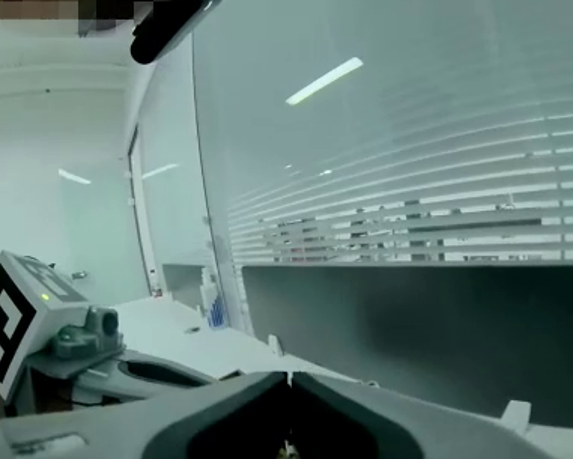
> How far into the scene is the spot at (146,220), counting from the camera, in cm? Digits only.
165
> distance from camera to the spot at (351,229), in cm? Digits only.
45
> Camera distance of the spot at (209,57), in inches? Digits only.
30
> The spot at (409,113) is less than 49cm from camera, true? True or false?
true
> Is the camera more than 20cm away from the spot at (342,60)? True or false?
true
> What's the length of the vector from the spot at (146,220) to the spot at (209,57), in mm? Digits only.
1330
